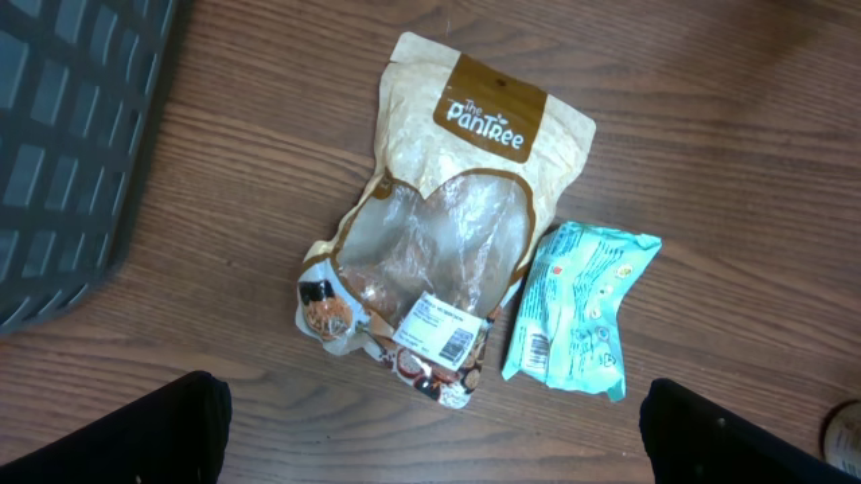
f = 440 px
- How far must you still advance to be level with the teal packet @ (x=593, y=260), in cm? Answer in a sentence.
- The axial distance from the jaws to the teal packet @ (x=593, y=260) is 18.1cm.
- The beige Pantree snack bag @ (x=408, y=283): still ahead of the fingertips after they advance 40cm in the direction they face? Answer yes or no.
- no
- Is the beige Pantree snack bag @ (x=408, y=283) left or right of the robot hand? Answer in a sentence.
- The beige Pantree snack bag @ (x=408, y=283) is positioned to the gripper's left.
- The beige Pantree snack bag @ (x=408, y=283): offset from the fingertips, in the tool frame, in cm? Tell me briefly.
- Move 1.4cm left, 7.2cm down and 16.6cm forward.
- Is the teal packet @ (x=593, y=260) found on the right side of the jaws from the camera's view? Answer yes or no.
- yes
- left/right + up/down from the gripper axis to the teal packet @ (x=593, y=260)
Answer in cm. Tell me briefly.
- Go 10.6cm right and 6.4cm down.
